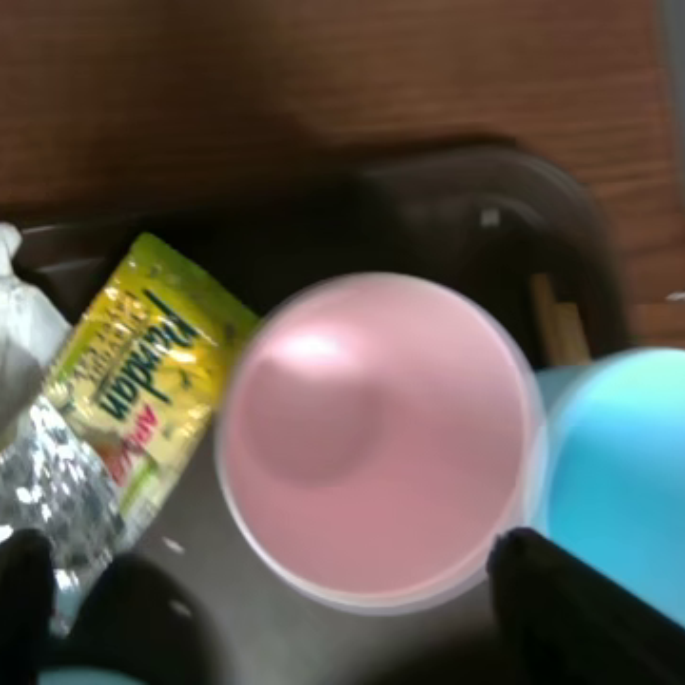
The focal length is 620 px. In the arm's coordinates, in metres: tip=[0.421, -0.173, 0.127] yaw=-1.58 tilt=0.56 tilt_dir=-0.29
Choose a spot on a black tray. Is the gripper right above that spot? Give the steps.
Black tray: at (469, 217)
Going straight down, the gripper lands at: (240, 512)
Error right in the image ~ 0.096 m
Error up in the image ~ 0.093 m
Image right, in the arm's axes = (cos(yaw), sin(yaw)) = (cos(-1.58), sin(-1.58)) = (-0.009, -1.000)
Image up, in the arm's axes = (-sin(yaw), cos(yaw)) = (1.000, -0.009)
Move = error right * image right + error up * image up = 0.096 * (-0.009, -1.000) + 0.093 * (1.000, -0.009) = (0.092, -0.097) m
New position = tip + move = (0.421, -0.173) + (0.092, -0.097) = (0.513, -0.270) m
Distance to move = sqrt(0.092**2 + (-0.097)**2) = 0.134 m
Lined up (within 0.02 m)? 0.134 >= 0.02, so no
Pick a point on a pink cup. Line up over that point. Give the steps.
Pink cup: at (379, 427)
Going straight down, the gripper lands at: (240, 512)
Error right in the image ~ 0.042 m
Error up in the image ~ 0.016 m
Image right, in the arm's axes = (cos(yaw), sin(yaw)) = (cos(-1.58), sin(-1.58)) = (-0.009, -1.000)
Image up, in the arm's axes = (-sin(yaw), cos(yaw)) = (1.000, -0.009)
Move = error right * image right + error up * image up = 0.042 * (-0.009, -1.000) + 0.016 * (1.000, -0.009) = (0.016, -0.042) m
New position = tip + move = (0.421, -0.173) + (0.016, -0.042) = (0.437, -0.215) m
Distance to move = sqrt(0.016**2 + (-0.042)**2) = 0.045 m
Already lined up (within 0.02 m)? 0.045 >= 0.02, so no
